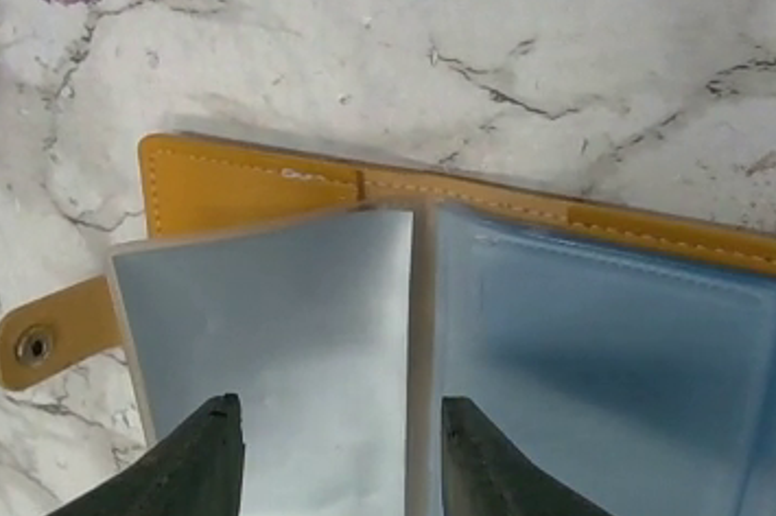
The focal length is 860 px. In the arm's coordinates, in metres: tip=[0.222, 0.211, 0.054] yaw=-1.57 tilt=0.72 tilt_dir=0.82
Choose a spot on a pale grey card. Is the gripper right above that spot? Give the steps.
Pale grey card: pixel (280, 315)
Where the gripper would land: (434, 345)
Error right in the image ~ -0.027 m
Error up in the image ~ 0.007 m
Image right, in the arm's axes = (cos(yaw), sin(yaw)) = (cos(-1.57), sin(-1.57)) = (0.001, -1.000)
Image up, in the arm's axes = (-sin(yaw), cos(yaw)) = (1.000, 0.001)
Move = error right * image right + error up * image up = -0.027 * (0.001, -1.000) + 0.007 * (1.000, 0.001) = (0.007, 0.027) m
Target = tip + move = (0.222, 0.211) + (0.007, 0.027) = (0.229, 0.238) m
Length of the move = sqrt(0.007**2 + 0.027**2) = 0.028 m
Lined up (within 0.02 m)? 0.028 >= 0.02, so no
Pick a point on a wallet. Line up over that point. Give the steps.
Wallet: pixel (726, 370)
Where the gripper would land: (434, 345)
Error right in the image ~ 0.057 m
Error up in the image ~ 0.010 m (measured in the arm's xy plane; from this camera angle, the point appears below the landing spot)
Image right, in the arm's axes = (cos(yaw), sin(yaw)) = (cos(-1.57), sin(-1.57)) = (0.001, -1.000)
Image up, in the arm's axes = (-sin(yaw), cos(yaw)) = (1.000, 0.001)
Move = error right * image right + error up * image up = 0.057 * (0.001, -1.000) + 0.010 * (1.000, 0.001) = (0.010, -0.057) m
Target = tip + move = (0.222, 0.211) + (0.010, -0.057) = (0.232, 0.154) m
Length of the move = sqrt(0.010**2 + (-0.057)**2) = 0.058 m
Already lined up (within 0.02 m)? 0.058 >= 0.02, so no
